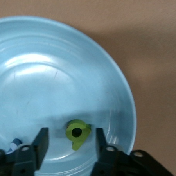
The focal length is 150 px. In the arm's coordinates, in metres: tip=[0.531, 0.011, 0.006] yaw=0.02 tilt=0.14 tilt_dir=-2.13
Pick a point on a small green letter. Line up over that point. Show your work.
Small green letter: at (78, 133)
Spot straight below the gripper: (71, 141)
Error right in the picture ~ 0.007 m
Error up in the picture ~ 0.008 m
Picture right, in the arm's axes = (cos(yaw), sin(yaw)) = (cos(0.02), sin(0.02)) = (1.000, 0.020)
Picture up, in the arm's axes = (-sin(yaw), cos(yaw)) = (-0.020, 1.000)
Move = error right * picture right + error up * picture up = 0.007 * (1.000, 0.020) + 0.008 * (-0.020, 1.000) = (0.007, 0.008) m
Goal = tip + move = (0.531, 0.011) + (0.007, 0.008) = (0.538, 0.019) m
Length of the move = sqrt(0.007**2 + 0.008**2) = 0.011 m
Lined up to begin with (within 0.02 m)? 0.011 < 0.02, so yes
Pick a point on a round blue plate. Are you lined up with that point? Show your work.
Round blue plate: at (33, 66)
Spot straight below the gripper: (71, 141)
Error right in the picture ~ -0.036 m
Error up in the picture ~ 0.081 m
Picture right, in the arm's axes = (cos(yaw), sin(yaw)) = (cos(0.02), sin(0.02)) = (1.000, 0.020)
Picture up, in the arm's axes = (-sin(yaw), cos(yaw)) = (-0.020, 1.000)
Move = error right * picture right + error up * picture up = -0.036 * (1.000, 0.020) + 0.081 * (-0.020, 1.000) = (-0.038, 0.080) m
Goal = tip + move = (0.531, 0.011) + (-0.038, 0.080) = (0.493, 0.091) m
Length of the move = sqrt((-0.038)**2 + 0.080**2) = 0.089 m
Lined up (within 0.02 m)? 0.089 >= 0.02, so no
